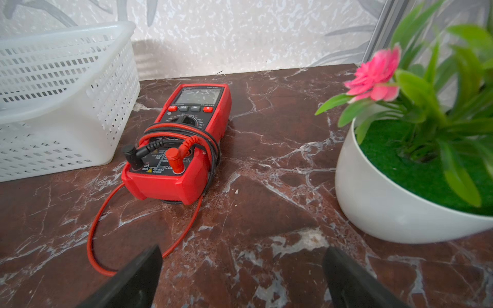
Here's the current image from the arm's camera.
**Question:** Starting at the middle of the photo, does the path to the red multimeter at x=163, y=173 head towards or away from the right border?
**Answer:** away from

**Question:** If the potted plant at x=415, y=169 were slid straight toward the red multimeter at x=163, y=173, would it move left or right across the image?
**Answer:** left

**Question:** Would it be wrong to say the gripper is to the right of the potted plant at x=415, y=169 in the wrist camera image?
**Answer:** yes

